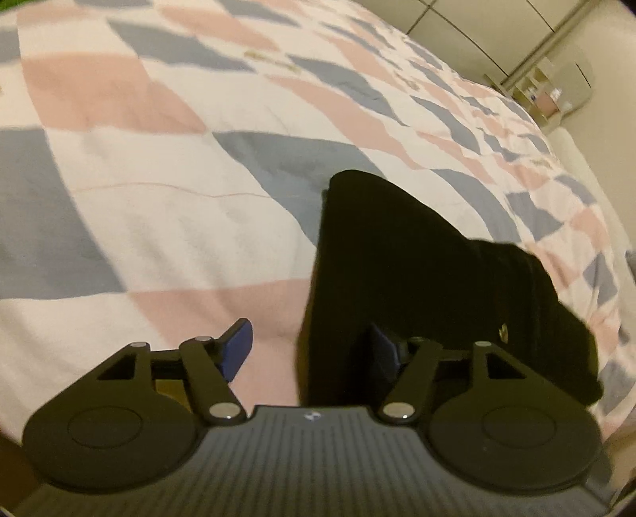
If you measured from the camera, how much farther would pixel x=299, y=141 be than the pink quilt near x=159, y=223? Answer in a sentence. Depth difference is 3.6 inches.
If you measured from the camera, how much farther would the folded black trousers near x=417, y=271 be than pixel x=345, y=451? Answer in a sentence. Depth difference is 6.1 inches.
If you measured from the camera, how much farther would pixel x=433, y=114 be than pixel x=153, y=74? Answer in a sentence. Depth difference is 12.1 inches.
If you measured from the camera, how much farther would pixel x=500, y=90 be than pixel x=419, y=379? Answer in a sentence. Depth difference is 51.6 inches.
